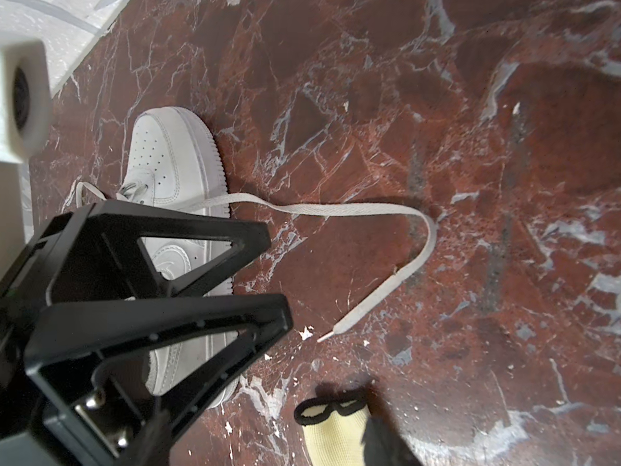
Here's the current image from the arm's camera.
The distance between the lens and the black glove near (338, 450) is 26.0 cm.
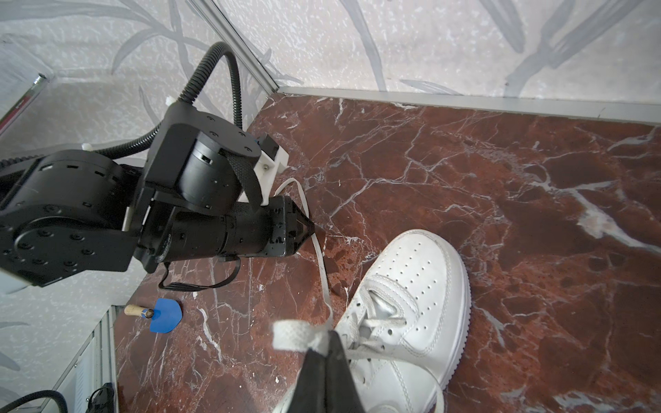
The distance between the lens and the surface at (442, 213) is 27.5 cm.
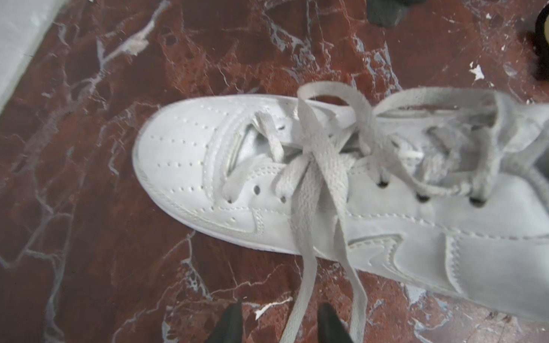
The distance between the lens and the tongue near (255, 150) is 12.6 cm.
